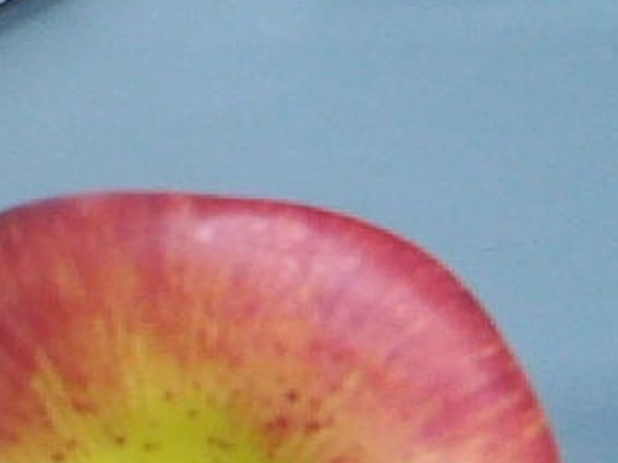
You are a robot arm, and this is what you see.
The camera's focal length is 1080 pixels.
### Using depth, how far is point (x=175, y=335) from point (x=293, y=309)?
About 10mm.

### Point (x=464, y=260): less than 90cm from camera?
No.

